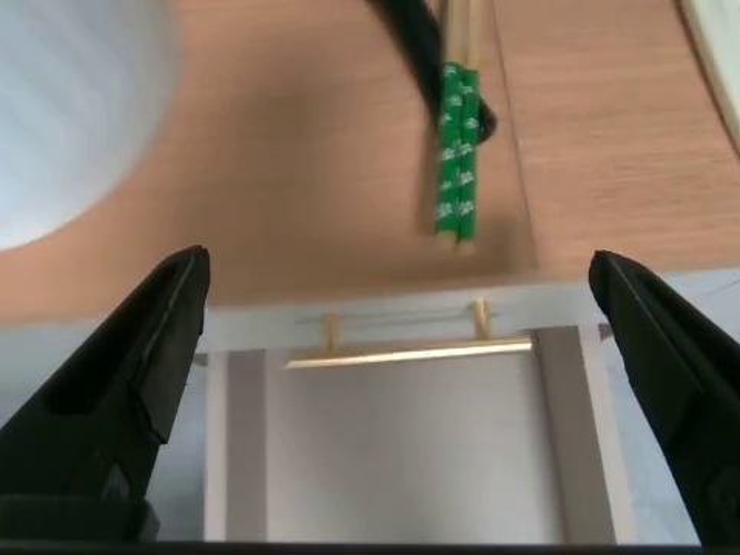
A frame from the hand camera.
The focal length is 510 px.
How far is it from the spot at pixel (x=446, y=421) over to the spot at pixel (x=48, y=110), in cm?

49.5 centimetres

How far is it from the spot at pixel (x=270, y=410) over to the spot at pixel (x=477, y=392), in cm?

23.6 centimetres

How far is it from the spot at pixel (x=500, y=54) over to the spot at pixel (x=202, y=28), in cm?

13.5 centimetres

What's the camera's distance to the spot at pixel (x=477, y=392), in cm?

57.3 centimetres

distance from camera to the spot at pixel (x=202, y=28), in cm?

23.2 centimetres

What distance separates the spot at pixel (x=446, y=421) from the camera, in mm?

569 millimetres

